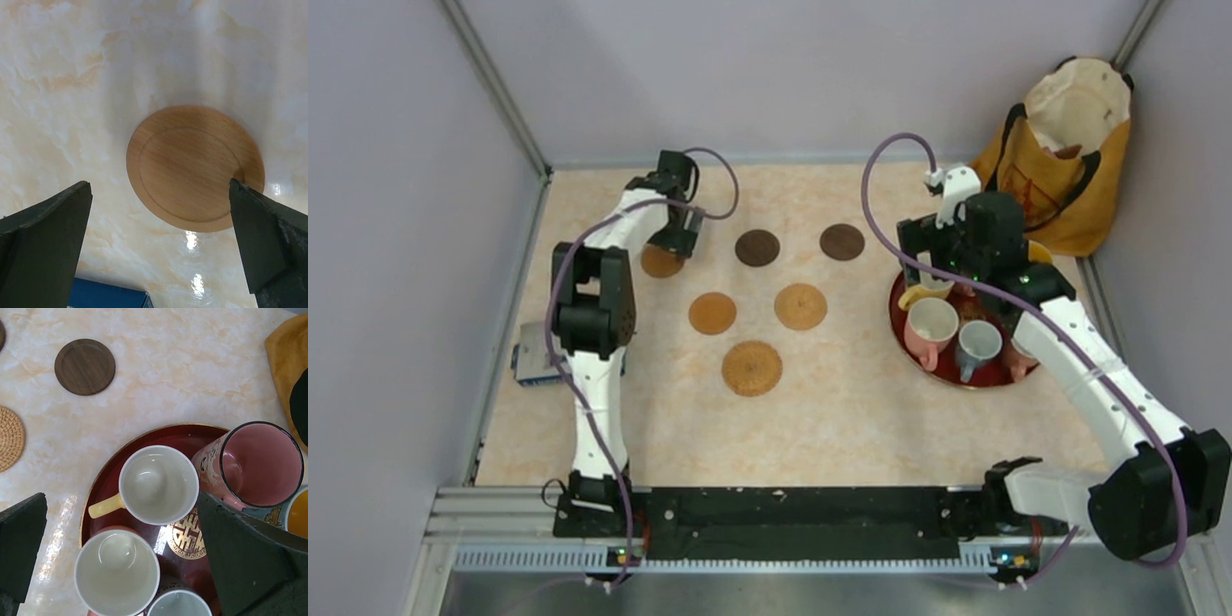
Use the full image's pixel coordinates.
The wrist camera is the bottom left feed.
lateral delta fingertips to the pale yellow cup at (157, 484)
Report lengths in cm. No need to be exact. -> right 4 cm
How far do the arm's fingertips sit from the red tray at (109, 459)? Report lengths in cm. No need to be exact. -> 19 cm
What's the depth of the tall pink cup at (257, 462) in this frame? Report lengths in cm. No need to be exact. -> 31 cm
Must the jaws be moved left so they line up with the tall pink cup at (257, 462)? Return a boolean. -> false
How far ahead along the tool axis is the pale yellow cup at (157, 484) from the TCP? Report lengths in cm. No need to be exact. -> 12 cm
